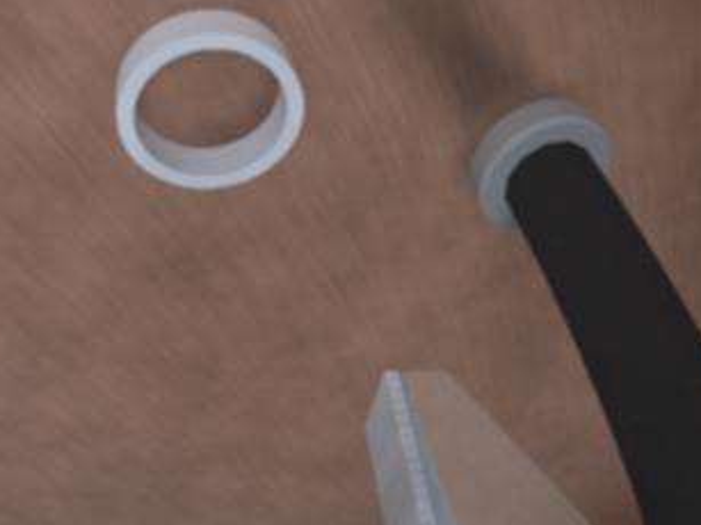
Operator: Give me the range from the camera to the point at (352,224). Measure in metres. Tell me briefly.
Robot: 0.479 m.
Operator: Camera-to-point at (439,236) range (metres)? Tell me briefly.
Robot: Somewhere near 0.504 m.
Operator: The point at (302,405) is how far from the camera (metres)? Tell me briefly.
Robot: Around 0.609 m.
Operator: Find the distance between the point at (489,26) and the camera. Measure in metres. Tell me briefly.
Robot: I'd say 0.399 m.
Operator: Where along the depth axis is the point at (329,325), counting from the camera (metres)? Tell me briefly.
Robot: Its depth is about 0.544 m.
